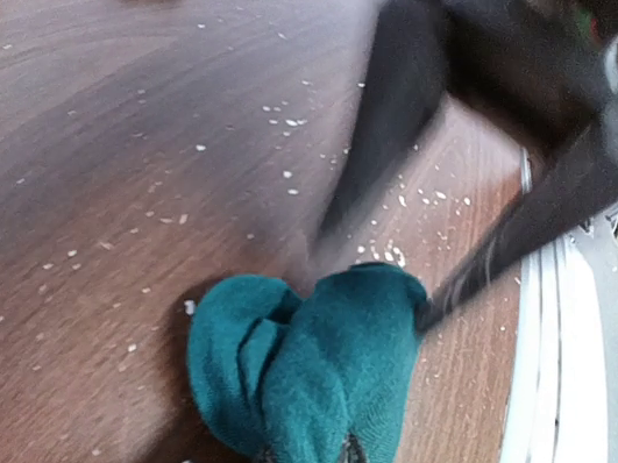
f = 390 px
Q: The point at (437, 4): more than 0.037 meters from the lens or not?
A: yes
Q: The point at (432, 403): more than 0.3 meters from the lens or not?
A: no
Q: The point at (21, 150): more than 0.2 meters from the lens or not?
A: no
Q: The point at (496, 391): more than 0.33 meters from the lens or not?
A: no
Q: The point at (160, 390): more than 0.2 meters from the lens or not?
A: no
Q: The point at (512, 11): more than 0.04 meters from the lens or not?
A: yes
